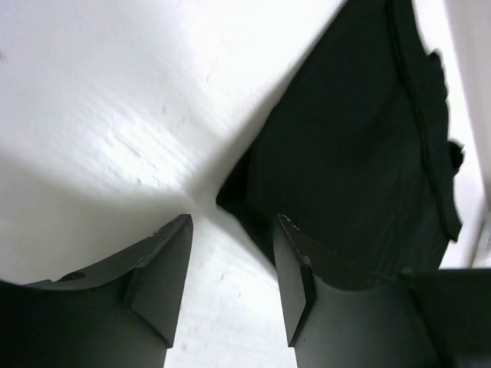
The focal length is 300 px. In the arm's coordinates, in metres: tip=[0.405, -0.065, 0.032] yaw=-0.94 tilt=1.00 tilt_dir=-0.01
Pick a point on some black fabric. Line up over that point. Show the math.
Black fabric: at (348, 159)
Spot straight below the gripper: (209, 215)
Offset right in the image ≈ 0.133 m
Offset up in the image ≈ 0.026 m
Image right, in the arm's axes = (cos(yaw), sin(yaw)) = (cos(-0.94), sin(-0.94)) = (0.590, -0.808)
Image up, in the arm's axes = (-sin(yaw), cos(yaw)) = (0.808, 0.590)
Move = offset right × image right + offset up × image up = 0.133 × (0.590, -0.808) + 0.026 × (0.808, 0.590) = (0.099, -0.092) m
New position = tip + move = (0.405, -0.065) + (0.099, -0.092) = (0.504, -0.157) m
Distance to move = √(0.099² + (-0.092)²) = 0.135 m
Lined up before the move (within 0.02 m)? 0.135 ≥ 0.02, so no
